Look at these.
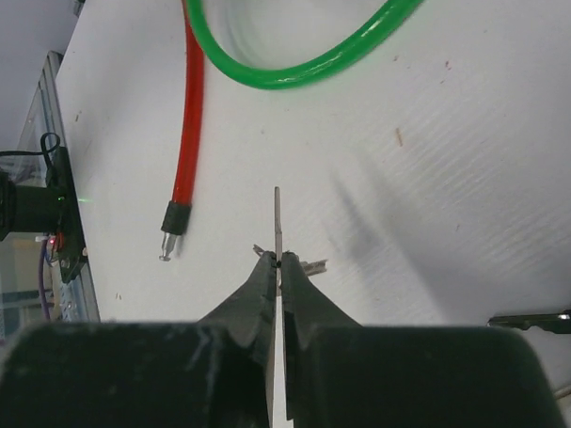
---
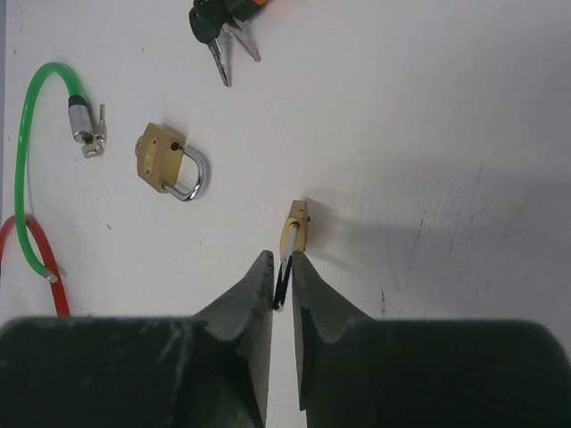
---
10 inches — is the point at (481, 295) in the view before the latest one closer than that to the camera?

Yes.

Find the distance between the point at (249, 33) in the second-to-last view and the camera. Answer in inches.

Roughly 10.4 inches.

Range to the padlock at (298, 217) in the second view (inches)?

Estimated at 7.1 inches.

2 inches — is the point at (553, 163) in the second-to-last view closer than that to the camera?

No.

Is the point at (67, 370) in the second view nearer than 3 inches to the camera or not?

Yes.

